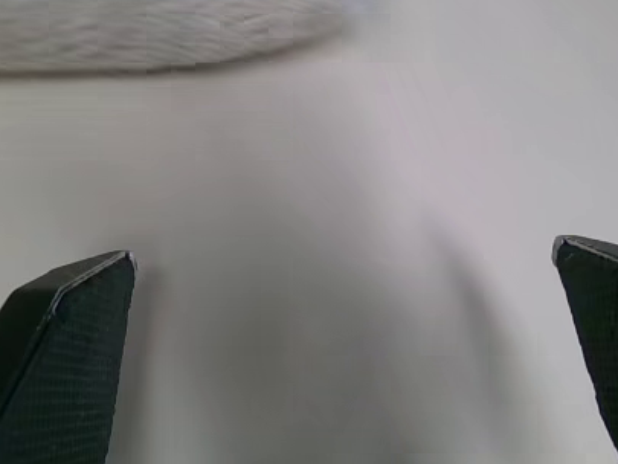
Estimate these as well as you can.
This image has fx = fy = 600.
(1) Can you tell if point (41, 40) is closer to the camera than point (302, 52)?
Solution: yes
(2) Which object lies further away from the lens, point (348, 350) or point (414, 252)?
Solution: point (414, 252)
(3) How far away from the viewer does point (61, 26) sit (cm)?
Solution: 13.0 cm
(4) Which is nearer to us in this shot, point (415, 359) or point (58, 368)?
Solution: point (58, 368)
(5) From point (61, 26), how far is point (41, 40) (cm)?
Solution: 0.6 cm
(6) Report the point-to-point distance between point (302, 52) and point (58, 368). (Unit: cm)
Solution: 12.4 cm
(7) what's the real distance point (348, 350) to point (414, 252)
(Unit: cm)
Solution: 3.7 cm
